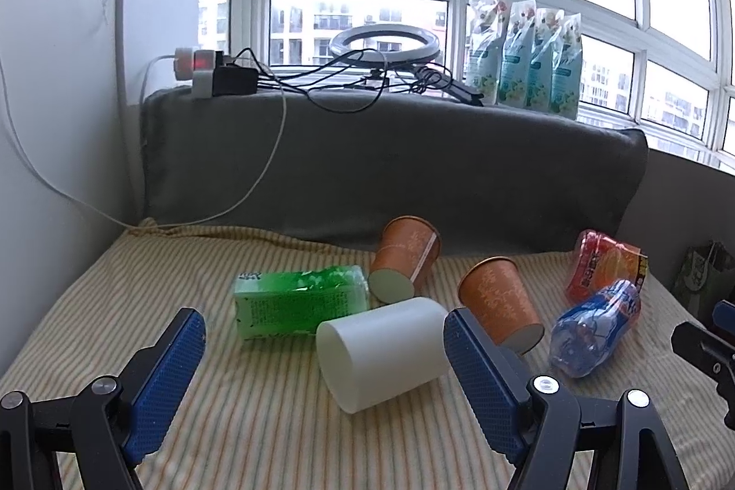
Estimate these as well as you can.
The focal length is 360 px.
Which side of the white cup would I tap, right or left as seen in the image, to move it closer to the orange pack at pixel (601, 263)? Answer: left
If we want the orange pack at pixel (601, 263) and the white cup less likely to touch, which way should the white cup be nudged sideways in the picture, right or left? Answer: left
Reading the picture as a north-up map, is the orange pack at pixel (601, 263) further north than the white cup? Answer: yes
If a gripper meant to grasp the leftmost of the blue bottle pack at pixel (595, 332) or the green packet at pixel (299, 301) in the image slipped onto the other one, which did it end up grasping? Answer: the blue bottle pack
